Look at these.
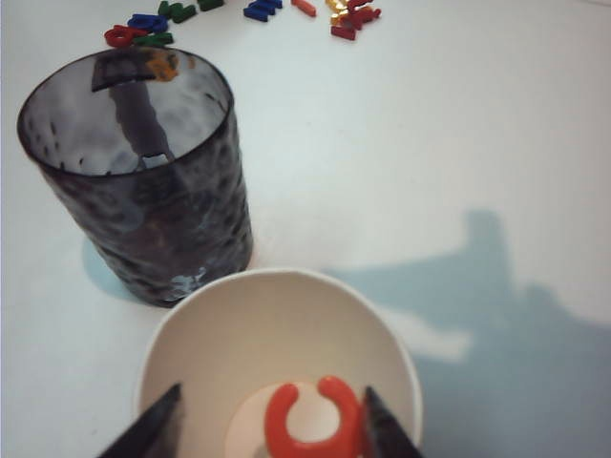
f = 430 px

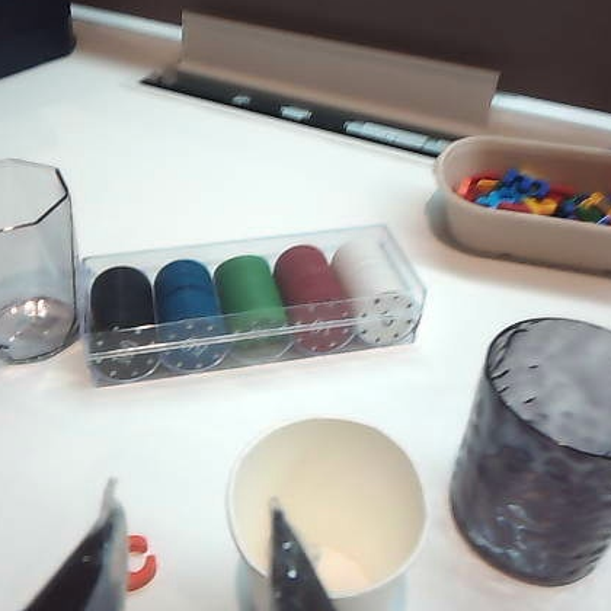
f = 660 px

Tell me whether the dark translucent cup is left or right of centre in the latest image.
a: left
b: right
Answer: b
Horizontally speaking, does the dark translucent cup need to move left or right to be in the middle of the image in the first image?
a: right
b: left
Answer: a
